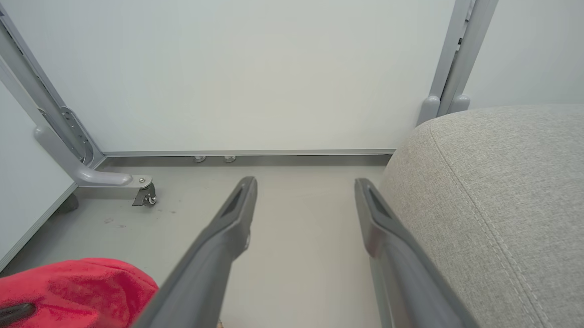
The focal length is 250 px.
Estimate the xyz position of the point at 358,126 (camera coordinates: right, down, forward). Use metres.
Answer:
(0.174, -0.097, 0.640)

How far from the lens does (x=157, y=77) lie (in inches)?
23.20

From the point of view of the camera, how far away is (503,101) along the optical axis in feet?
1.845

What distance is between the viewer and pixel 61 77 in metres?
0.605

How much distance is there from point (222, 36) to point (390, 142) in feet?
1.607

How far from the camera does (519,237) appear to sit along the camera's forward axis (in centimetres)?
18.7

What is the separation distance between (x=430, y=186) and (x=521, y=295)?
0.129 meters

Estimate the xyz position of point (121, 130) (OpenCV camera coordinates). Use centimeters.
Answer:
(-48.9, -9.6, 70.4)

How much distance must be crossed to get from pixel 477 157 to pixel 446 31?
36.6cm

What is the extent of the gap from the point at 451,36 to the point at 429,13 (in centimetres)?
7.2

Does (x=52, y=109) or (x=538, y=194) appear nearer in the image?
(x=538, y=194)

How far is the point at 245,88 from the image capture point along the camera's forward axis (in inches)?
23.38

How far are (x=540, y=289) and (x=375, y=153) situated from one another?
1.799ft

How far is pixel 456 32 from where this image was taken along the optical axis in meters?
0.481

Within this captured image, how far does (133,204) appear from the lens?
634mm

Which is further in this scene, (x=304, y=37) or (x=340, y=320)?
(x=304, y=37)

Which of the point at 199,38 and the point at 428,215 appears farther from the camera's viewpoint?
the point at 199,38

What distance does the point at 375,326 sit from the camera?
16.95 inches

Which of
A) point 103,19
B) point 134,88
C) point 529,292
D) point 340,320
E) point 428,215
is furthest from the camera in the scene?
point 134,88

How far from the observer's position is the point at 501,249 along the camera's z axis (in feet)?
0.622

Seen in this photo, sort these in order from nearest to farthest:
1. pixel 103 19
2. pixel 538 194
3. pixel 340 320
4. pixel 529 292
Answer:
pixel 529 292
pixel 538 194
pixel 340 320
pixel 103 19

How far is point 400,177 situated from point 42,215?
2.594 feet

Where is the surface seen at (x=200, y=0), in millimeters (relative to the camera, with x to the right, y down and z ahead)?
(-180, -322, 477)
